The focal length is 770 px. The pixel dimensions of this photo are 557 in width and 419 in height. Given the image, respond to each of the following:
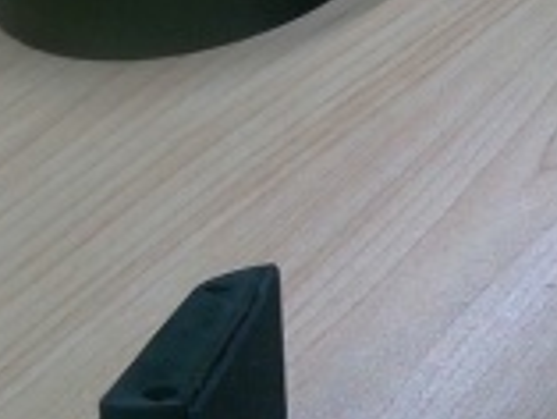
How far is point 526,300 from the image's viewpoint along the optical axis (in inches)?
5.97

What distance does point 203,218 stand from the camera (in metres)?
0.19

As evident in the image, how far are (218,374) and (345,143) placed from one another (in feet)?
0.41

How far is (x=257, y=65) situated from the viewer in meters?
0.23

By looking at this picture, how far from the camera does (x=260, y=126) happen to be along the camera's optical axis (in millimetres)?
208

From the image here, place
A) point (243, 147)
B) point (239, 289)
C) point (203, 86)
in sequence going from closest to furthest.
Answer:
point (239, 289)
point (243, 147)
point (203, 86)

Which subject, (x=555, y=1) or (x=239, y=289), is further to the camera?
(x=555, y=1)

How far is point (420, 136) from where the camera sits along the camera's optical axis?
191mm

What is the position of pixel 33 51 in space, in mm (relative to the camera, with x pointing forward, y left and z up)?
(256, 72, 47)

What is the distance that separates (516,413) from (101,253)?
104 millimetres

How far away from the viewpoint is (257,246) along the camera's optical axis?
180mm

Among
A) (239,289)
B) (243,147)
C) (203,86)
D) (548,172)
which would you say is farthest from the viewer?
(203,86)

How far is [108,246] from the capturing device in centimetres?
19.1

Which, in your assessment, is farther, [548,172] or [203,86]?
[203,86]

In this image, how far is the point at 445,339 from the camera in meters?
0.15

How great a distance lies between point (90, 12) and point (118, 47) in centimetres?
1.2

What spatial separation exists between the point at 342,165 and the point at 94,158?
0.221ft

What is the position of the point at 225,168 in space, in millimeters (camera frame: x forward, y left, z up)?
(200, 12, 10)

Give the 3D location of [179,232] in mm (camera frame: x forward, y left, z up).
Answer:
(189, 22, -6)

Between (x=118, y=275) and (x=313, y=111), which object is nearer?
(x=118, y=275)

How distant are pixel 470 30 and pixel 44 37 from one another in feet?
0.41

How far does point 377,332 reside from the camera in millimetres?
156
